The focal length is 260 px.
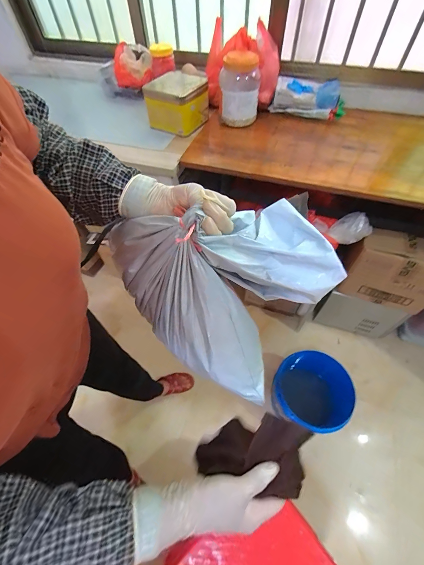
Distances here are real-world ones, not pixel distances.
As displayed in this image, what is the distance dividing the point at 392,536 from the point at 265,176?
1281 millimetres

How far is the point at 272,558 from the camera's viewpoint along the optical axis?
1.676 ft

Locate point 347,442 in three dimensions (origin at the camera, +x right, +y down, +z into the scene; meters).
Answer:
(0.553, 0.652, 1.047)

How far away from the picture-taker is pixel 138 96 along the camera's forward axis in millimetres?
1141

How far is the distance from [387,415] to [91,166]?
135.2 cm

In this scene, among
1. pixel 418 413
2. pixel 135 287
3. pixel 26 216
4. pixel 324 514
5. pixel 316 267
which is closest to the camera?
pixel 26 216

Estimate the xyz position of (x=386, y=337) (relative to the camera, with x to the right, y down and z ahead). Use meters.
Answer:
(0.831, 0.264, 1.226)

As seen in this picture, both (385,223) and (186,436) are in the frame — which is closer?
(385,223)

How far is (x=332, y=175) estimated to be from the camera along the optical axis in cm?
76.3

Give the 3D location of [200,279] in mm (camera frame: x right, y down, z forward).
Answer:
(-14, -3, 300)

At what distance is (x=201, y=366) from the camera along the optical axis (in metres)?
0.342

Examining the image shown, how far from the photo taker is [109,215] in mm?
351

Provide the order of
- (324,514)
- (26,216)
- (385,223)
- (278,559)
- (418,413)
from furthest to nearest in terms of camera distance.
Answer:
(418,413) > (324,514) > (385,223) > (278,559) > (26,216)

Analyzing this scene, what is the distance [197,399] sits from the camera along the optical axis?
1.099 m

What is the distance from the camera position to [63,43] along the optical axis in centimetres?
131.5

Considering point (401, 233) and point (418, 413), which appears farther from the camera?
point (418, 413)

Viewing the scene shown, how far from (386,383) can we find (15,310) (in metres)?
1.370

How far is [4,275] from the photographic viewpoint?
0.596ft

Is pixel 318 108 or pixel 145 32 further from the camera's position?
pixel 145 32

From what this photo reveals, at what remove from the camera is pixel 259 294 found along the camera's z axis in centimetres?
33.6

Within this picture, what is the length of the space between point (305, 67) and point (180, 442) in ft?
5.061

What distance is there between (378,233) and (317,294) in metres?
0.748

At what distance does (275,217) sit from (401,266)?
0.731m
